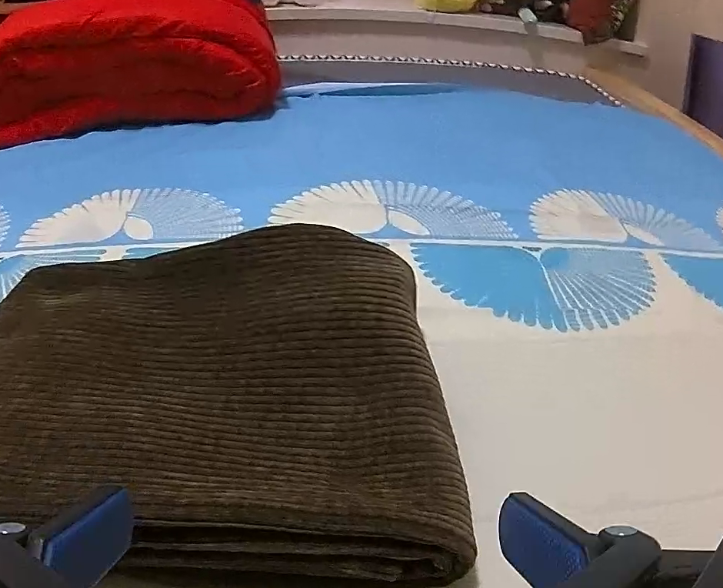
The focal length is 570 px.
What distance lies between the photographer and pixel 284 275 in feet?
1.298

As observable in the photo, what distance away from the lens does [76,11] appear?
31.25 inches

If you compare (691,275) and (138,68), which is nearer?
(691,275)

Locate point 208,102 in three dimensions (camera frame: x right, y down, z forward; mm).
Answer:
(-255, -334, 926)

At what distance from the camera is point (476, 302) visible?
19.97 inches

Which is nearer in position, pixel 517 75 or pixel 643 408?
pixel 643 408

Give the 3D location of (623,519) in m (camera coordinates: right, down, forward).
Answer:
(0.168, 0.136, 0.314)

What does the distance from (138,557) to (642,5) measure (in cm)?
164.6

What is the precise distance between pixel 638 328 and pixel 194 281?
1.268 feet

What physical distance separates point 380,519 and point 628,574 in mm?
193

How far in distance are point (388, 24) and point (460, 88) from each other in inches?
13.00

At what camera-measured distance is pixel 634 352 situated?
0.455m

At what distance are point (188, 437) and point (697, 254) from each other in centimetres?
61.4

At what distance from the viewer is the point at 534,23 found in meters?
1.348

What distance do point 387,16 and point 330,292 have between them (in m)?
1.181

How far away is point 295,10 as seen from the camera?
1.307 meters

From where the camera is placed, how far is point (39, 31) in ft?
2.536

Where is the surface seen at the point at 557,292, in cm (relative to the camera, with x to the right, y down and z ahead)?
(18.7, -0.5, 52.7)

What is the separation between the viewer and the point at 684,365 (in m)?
0.443

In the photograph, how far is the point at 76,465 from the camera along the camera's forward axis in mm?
267

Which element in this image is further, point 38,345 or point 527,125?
point 527,125

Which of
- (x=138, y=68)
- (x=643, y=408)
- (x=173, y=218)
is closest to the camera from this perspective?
(x=643, y=408)

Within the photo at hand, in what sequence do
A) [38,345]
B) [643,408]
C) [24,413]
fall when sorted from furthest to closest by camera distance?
[643,408] > [38,345] > [24,413]
